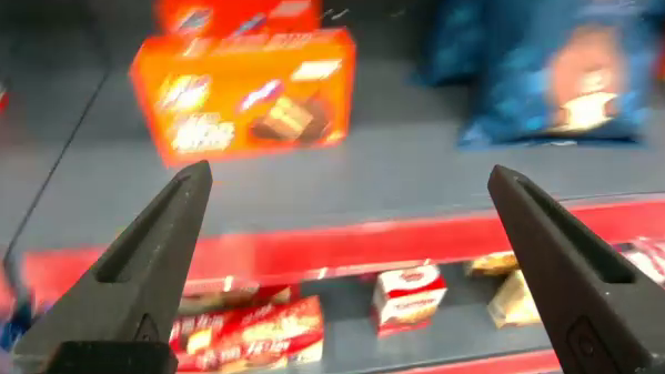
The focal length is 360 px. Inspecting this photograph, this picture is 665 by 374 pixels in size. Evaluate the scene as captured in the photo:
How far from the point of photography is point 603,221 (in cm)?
34.9

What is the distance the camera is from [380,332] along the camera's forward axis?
639 mm

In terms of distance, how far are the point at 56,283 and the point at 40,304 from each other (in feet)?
0.080

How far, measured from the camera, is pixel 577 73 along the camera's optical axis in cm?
34.9

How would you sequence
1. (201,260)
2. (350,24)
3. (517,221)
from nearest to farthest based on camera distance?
(517,221), (201,260), (350,24)

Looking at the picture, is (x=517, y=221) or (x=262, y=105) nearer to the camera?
(x=517, y=221)

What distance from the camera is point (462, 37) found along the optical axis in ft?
1.401

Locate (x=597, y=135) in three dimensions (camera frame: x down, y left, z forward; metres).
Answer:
(-0.055, -0.284, 0.395)

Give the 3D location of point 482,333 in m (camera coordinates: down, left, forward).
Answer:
(0.266, -0.272, 0.669)

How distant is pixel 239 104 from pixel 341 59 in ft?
0.341

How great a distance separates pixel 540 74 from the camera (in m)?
0.350

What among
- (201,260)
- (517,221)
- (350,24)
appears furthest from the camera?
(350,24)

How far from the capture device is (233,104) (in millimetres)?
339

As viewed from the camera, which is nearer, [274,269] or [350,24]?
[274,269]

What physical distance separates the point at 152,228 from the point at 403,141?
0.337m

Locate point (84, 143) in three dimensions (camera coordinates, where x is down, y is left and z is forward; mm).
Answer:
(-44, 251, 366)

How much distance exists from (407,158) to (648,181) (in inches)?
9.23

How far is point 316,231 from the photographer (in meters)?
0.306

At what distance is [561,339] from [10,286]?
364 mm

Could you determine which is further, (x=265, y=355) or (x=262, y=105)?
(x=265, y=355)

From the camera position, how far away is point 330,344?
625 mm

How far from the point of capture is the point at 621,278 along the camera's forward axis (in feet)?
0.267

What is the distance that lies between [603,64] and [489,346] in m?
0.503
